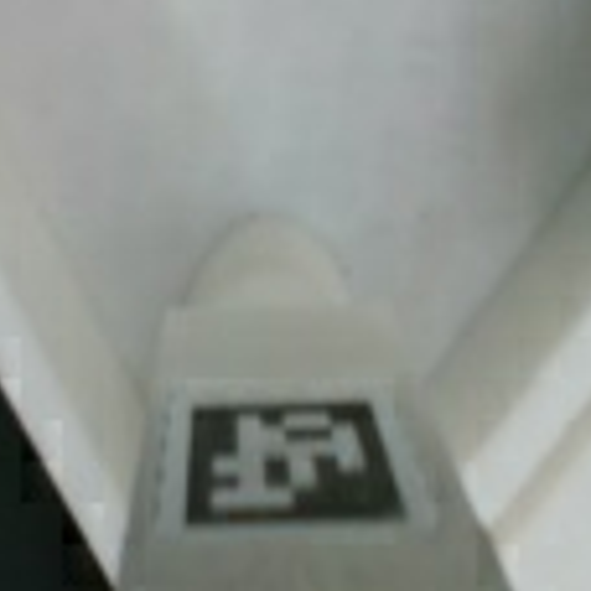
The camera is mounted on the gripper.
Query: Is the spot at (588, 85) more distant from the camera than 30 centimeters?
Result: No.
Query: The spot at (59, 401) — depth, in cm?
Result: 12.2 centimeters.
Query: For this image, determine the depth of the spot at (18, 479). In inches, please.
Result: 5.9 inches.
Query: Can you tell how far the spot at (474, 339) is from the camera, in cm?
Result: 14.6 centimeters.
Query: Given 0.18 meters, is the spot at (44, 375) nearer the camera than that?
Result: Yes.
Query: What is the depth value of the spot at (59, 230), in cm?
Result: 14.4 centimeters.
